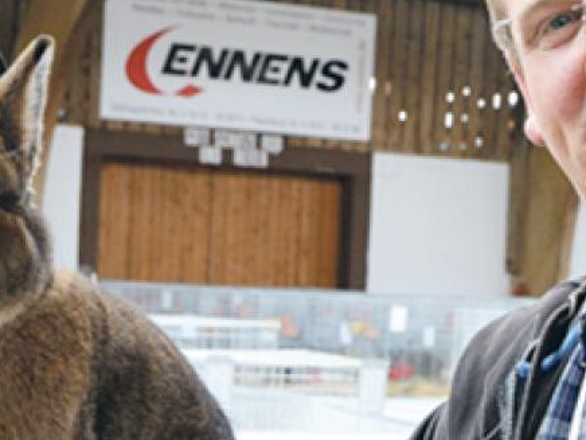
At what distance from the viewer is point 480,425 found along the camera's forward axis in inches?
50.8

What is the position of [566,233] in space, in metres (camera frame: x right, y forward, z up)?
(2.27, 11.11, -0.11)

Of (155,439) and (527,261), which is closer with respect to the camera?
(155,439)

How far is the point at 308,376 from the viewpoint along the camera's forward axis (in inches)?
136

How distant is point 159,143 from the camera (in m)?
10.6

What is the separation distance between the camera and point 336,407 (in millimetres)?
2947

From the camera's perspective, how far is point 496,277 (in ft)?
38.1

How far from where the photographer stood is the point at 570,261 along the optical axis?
37.9 ft

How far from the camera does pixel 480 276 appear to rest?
37.9 feet

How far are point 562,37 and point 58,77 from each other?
726cm

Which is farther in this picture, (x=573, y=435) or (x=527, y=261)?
(x=527, y=261)

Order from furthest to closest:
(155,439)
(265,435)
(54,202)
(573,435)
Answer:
(54,202), (265,435), (573,435), (155,439)

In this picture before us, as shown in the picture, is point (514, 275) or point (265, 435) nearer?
point (265, 435)

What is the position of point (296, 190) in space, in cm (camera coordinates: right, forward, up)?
(3, 1132, 25)

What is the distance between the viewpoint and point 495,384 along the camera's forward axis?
1307mm

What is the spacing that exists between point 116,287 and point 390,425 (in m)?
3.29

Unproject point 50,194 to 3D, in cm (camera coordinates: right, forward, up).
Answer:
(-184, 1027, 19)

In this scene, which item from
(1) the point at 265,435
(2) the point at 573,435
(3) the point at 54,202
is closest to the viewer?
(2) the point at 573,435

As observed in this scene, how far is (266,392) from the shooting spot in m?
3.12

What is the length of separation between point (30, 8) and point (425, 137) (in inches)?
142

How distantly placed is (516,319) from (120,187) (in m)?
9.47

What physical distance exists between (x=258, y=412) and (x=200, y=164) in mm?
7818

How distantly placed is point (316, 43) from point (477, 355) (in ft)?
31.6
